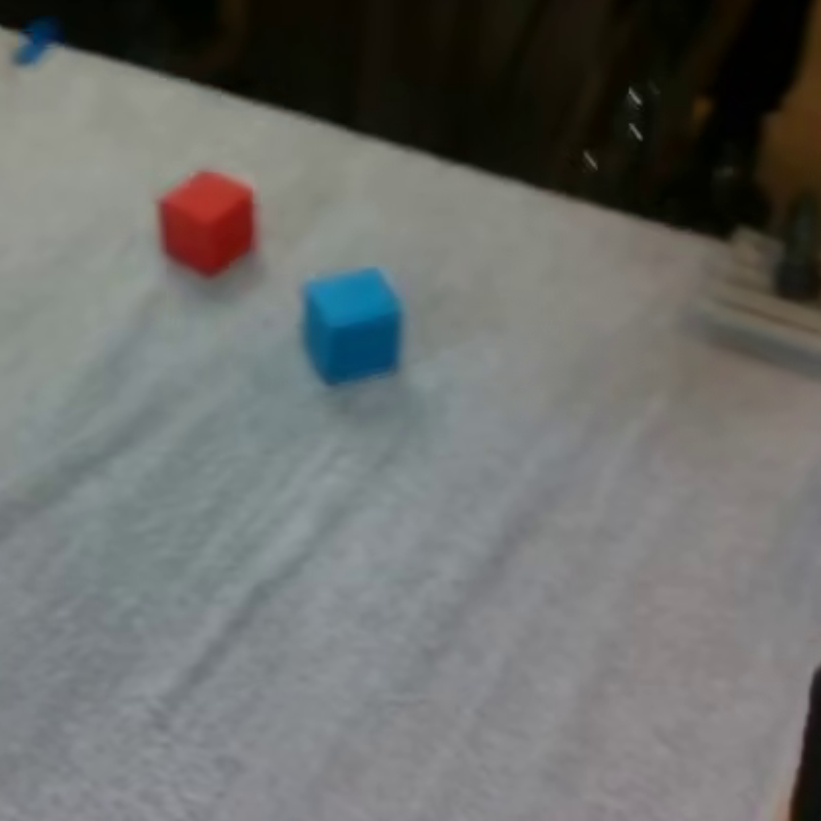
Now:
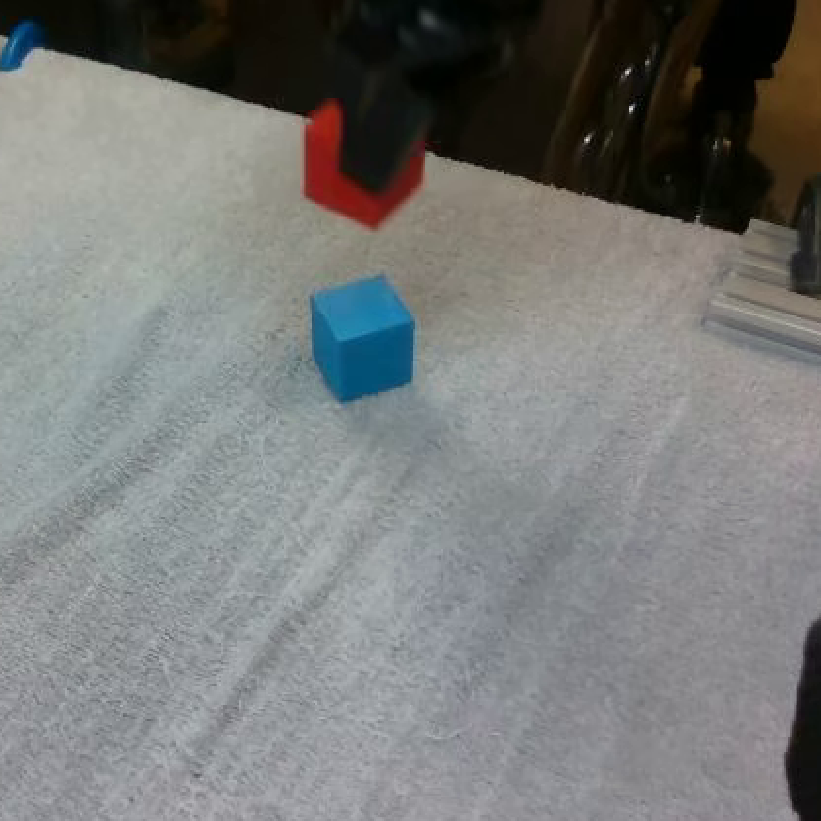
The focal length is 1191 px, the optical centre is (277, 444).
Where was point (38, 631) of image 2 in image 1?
[16, 589]
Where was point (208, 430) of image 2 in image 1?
[195, 407]
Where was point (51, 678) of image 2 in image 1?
[27, 633]
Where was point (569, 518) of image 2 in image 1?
[542, 501]
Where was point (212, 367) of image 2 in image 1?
[202, 349]
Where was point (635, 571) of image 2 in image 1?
[604, 553]
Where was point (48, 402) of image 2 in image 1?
[40, 376]
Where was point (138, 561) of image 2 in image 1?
[118, 527]
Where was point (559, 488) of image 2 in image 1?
[534, 473]
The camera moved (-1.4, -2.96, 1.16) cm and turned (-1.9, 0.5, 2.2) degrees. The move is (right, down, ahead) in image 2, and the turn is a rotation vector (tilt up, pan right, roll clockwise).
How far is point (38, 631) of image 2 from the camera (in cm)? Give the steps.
Same point in image 1: (16, 589)
Lens distortion: small
Without the rotation = (16, 589) rotated by (1.9, -0.5, -2.2) degrees = (11, 559)
Parallax in y = 559 - 631 = -72 px
Pixels from centre = 559 - 444 = 115 px
Depth = (focal length * move down - pixels from centre * move ahead) / parallax = (1191 * (-2.96) - 115 * 1.16) / (-72) = (-3525.36 - 133.4) / (-72) = -3658.76 / (-72) = 50.8 cm
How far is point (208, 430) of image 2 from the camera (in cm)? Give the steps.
Same point in image 1: (195, 407)
Lens distortion: small
Without the rotation = (195, 407) rotated by (1.9, -0.5, -2.2) degrees = (182, 371)
Parallax in y = 371 - 430 = -59 px
Pixels from centre = 371 - 444 = -73 px
Depth = (focal length * move down - pixels from centre * move ahead) / parallax = (1191 * (-2.96) - (-73) * 1.16) / (-59) = (-3525.36 - (-84.68)) / (-59) = -3440.68 / (-59) = 58.3 cm
